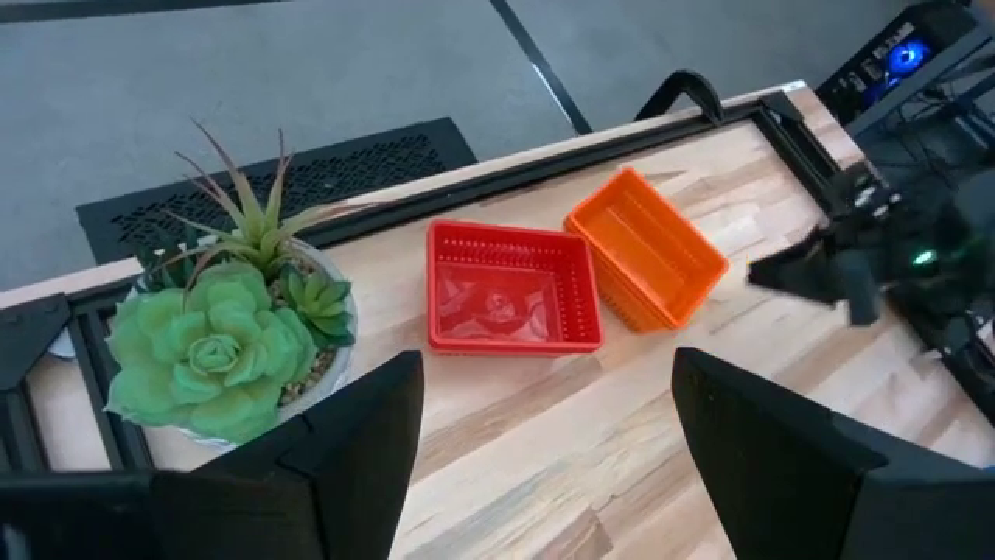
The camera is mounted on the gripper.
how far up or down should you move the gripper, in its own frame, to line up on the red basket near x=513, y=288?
12.1 centimeters down
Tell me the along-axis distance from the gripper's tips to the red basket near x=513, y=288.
37.8 centimeters
